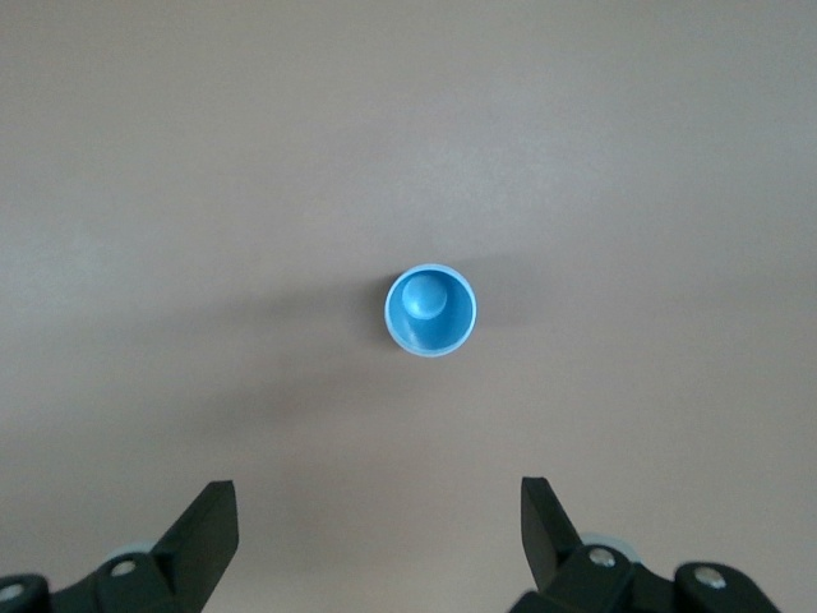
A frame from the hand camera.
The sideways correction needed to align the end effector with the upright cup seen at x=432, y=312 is thirty-six millimetres right.
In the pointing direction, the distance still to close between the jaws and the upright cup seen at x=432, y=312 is three hundred sixty-one millimetres.
